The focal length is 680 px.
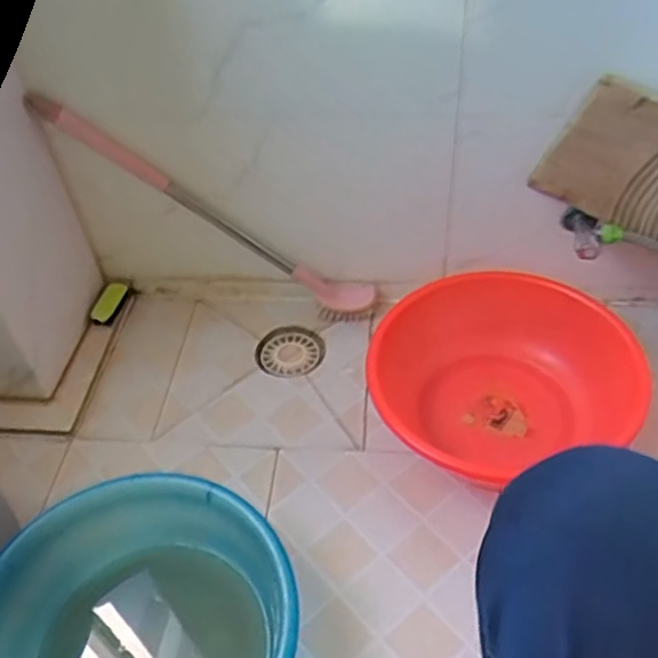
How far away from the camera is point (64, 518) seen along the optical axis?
0.739 m

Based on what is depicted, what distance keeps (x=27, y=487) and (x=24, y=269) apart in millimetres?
289

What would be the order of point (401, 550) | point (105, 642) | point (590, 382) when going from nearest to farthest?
1. point (401, 550)
2. point (590, 382)
3. point (105, 642)

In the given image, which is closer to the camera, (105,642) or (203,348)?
(203,348)

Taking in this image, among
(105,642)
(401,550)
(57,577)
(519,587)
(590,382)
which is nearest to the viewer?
(519,587)

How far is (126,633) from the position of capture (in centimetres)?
163.2

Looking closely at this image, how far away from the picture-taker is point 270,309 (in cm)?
107.5

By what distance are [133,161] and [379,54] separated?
0.364 meters

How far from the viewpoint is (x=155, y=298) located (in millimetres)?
1117

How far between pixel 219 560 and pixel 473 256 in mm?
582

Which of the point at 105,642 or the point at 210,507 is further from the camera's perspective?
the point at 105,642

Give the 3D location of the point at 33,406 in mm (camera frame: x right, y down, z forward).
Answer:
(-417, 109, 956)

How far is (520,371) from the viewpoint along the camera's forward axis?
95.0 centimetres

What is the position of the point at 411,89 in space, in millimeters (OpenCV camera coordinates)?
(116, -334, 947)

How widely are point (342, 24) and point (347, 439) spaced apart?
0.556m

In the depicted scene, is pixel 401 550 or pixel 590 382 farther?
pixel 590 382

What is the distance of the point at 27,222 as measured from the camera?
900 millimetres

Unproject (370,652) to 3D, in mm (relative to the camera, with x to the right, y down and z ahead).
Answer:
(46, 354, 741)

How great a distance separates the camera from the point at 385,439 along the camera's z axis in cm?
90.4

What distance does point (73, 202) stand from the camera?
1010 millimetres

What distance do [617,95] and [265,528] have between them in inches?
23.38

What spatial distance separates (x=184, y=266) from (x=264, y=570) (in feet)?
1.891

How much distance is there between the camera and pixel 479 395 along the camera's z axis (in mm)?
939
